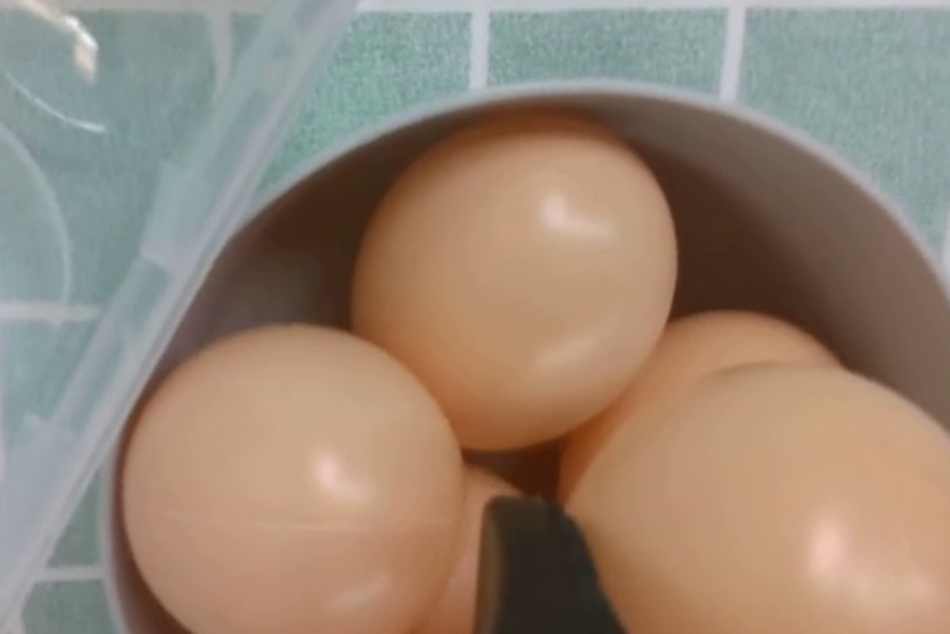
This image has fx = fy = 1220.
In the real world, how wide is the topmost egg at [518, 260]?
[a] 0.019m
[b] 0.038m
b
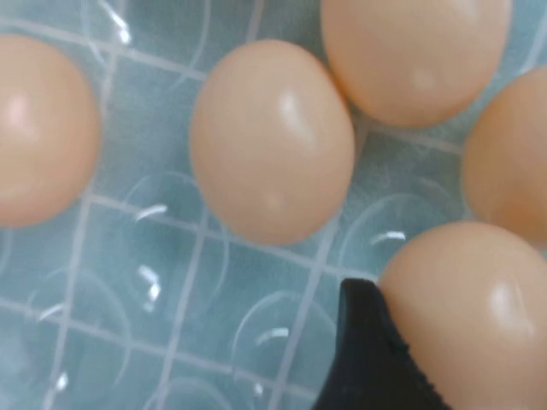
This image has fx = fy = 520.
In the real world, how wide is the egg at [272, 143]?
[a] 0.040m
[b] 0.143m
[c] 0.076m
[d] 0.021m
a
